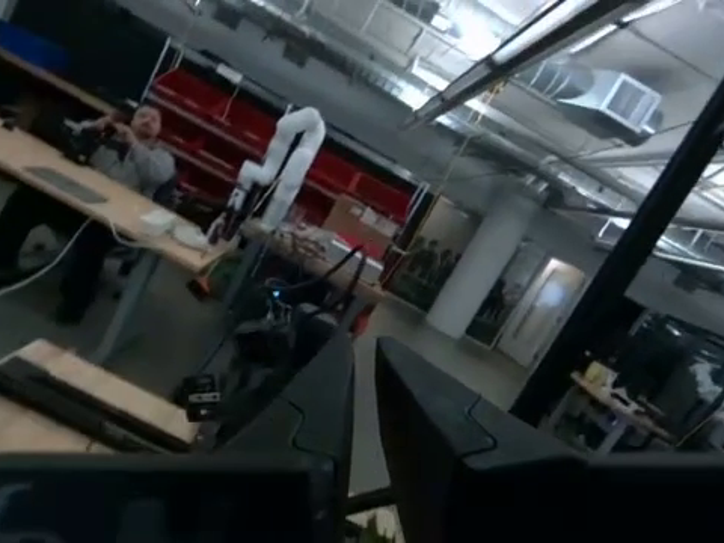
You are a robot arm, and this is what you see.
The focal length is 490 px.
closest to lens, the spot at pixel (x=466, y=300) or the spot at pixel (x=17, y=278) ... The spot at pixel (x=17, y=278)
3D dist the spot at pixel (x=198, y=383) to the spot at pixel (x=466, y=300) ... 4.61 m
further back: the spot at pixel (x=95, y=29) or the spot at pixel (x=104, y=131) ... The spot at pixel (x=95, y=29)
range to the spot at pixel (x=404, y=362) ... 0.09 m
